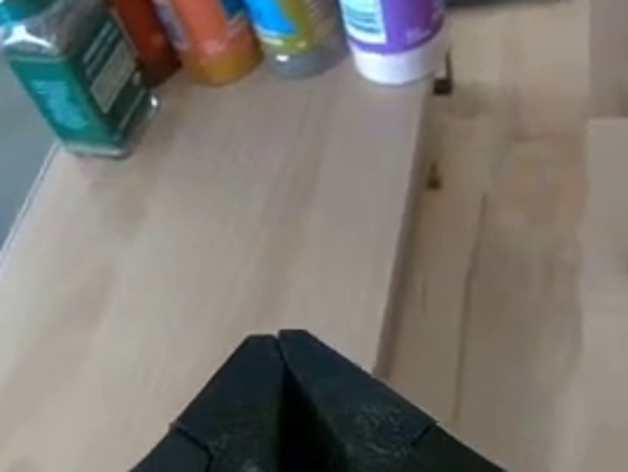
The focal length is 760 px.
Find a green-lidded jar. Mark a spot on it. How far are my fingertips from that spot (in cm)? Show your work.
Where the fingertips would meet: pixel (280, 366), depth ≈ 11.0 cm
Green-lidded jar: pixel (61, 40), depth ≈ 34.3 cm
Forward = object depth - fingertip depth = 34.3 - 11.0 = 23.3 cm
Right of the fingertips ≈ -7.8 cm
Down from the fingertips ≈ -10.7 cm
Distance = √(forward² + right² + down²) = √(23.3² + (-7.8)² + (-10.7)²) = 26.8 cm
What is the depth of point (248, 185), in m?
0.358
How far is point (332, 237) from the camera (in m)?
0.325
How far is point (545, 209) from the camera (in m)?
0.350
